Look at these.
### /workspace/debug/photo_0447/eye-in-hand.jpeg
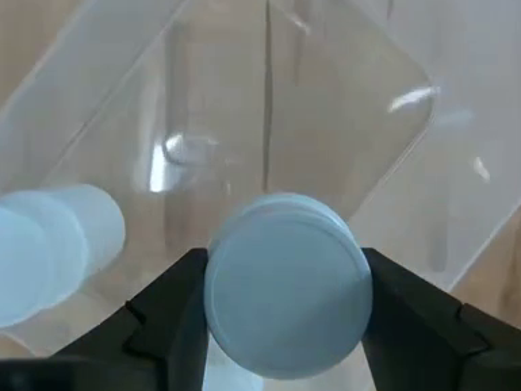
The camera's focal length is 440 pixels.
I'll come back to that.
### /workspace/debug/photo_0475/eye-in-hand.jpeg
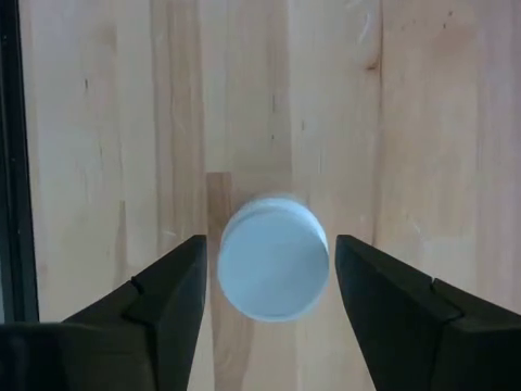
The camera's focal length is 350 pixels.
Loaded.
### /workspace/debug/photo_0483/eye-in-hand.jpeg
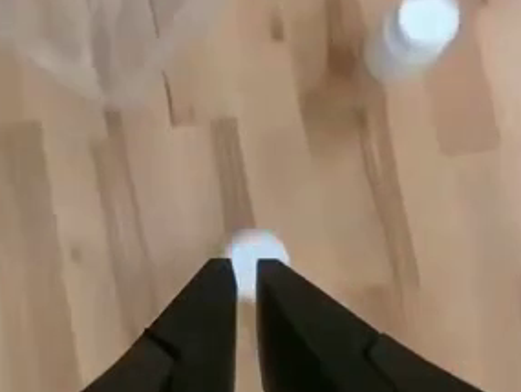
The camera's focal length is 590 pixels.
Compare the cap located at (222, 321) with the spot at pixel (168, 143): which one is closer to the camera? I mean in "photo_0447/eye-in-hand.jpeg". Between the cap located at (222, 321) and the spot at pixel (168, 143), the one that comes first in depth is the cap located at (222, 321).
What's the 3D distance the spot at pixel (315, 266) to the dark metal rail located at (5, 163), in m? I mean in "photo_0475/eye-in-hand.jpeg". Between the spot at pixel (315, 266) and the dark metal rail located at (5, 163), the distance is 0.177 m.
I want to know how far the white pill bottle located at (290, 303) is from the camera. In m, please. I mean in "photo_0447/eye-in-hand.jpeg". The depth of the white pill bottle located at (290, 303) is 0.090 m.
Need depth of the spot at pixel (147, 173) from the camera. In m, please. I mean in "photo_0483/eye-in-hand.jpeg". From the lens, the spot at pixel (147, 173) is about 0.396 m away.
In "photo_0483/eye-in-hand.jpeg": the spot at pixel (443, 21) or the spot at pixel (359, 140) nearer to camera When the spot at pixel (443, 21) and the spot at pixel (359, 140) are compared by distance to the camera, the closer is the spot at pixel (443, 21).
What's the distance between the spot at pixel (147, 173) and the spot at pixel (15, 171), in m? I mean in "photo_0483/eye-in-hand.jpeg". Going straight from the spot at pixel (147, 173) to the spot at pixel (15, 171) covers 0.089 m.
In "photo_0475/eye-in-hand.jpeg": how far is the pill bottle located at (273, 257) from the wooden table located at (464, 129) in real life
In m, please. The direct distance between the wooden table located at (464, 129) and the pill bottle located at (273, 257) works out to 0.128 m.
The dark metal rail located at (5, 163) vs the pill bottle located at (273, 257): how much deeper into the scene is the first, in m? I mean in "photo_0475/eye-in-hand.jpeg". Compared with the pill bottle located at (273, 257), the dark metal rail located at (5, 163) is farther from the lens by 0.079 m.
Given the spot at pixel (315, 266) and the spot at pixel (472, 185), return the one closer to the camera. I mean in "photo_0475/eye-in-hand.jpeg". Between the spot at pixel (472, 185) and the spot at pixel (315, 266), the nearer to the camera turns out to be the spot at pixel (315, 266).
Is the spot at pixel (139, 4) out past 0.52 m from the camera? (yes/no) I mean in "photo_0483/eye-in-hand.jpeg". No.
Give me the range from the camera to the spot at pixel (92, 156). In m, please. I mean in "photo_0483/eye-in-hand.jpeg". Seen from the camera, the spot at pixel (92, 156) lies at a depth of 0.393 m.
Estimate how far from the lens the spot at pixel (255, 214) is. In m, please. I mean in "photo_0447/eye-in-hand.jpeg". Measured from the camera, the spot at pixel (255, 214) is 0.091 m away.
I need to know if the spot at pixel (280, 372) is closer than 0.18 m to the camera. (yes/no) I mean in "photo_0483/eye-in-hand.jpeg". Yes.
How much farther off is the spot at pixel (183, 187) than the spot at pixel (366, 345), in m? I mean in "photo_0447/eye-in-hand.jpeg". The range offset of the spot at pixel (183, 187) beyond the spot at pixel (366, 345) is 0.100 m.
